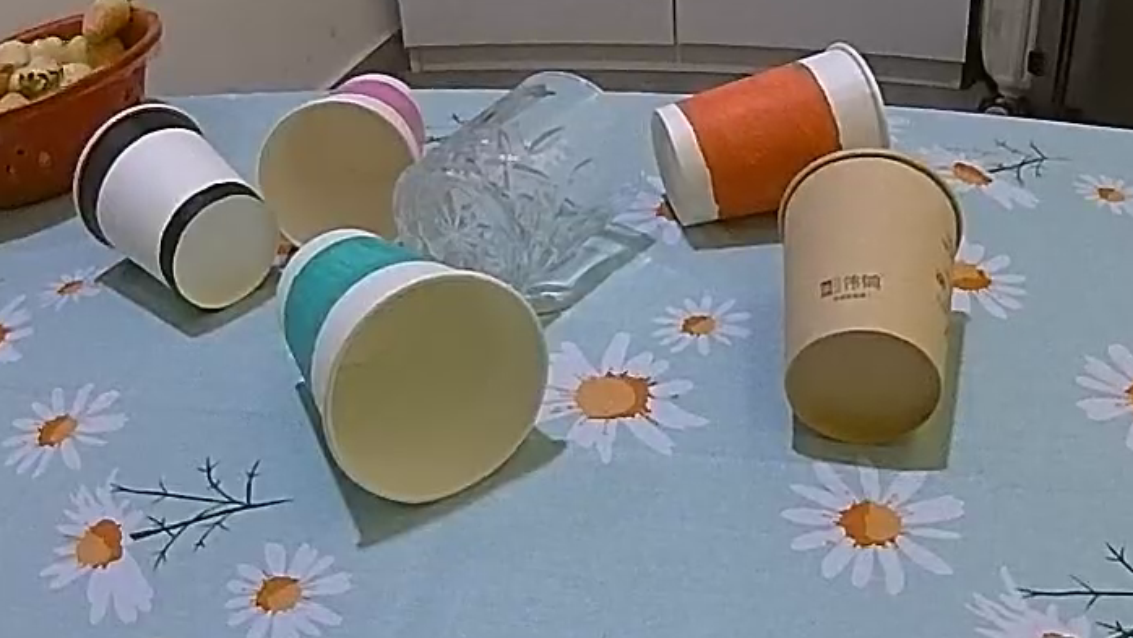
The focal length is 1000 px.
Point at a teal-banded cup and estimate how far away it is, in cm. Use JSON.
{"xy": [421, 361], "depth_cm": 29.6}
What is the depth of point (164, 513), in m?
0.320
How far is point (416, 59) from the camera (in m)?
1.793
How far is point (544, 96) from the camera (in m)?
0.400
